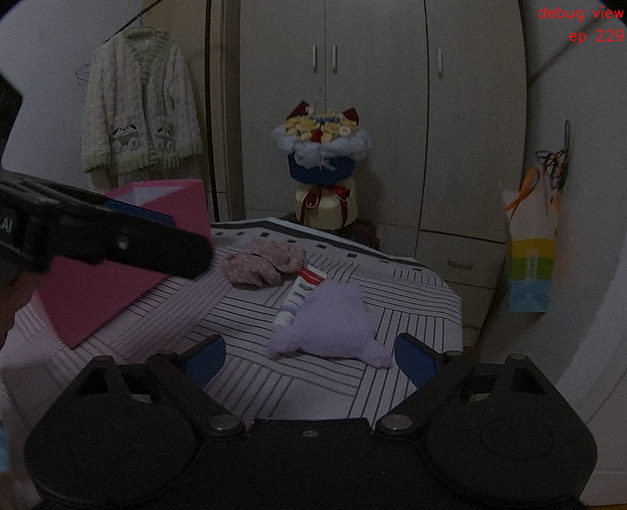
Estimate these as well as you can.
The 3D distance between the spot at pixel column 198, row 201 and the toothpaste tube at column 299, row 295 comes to 22.4 cm.
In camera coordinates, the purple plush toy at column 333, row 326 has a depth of 25.4 cm.
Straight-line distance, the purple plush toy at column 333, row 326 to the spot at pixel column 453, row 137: 86.7 cm.
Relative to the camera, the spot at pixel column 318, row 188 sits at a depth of 84.4 cm.
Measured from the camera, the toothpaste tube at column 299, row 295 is 31.3 cm away.
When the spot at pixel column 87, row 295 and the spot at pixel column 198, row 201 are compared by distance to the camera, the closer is the spot at pixel column 87, row 295.
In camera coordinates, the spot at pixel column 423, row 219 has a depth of 97.2 cm.
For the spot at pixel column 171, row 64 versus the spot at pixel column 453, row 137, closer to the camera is the spot at pixel column 453, row 137.
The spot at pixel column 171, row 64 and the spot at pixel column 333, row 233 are 105.4 cm apart.
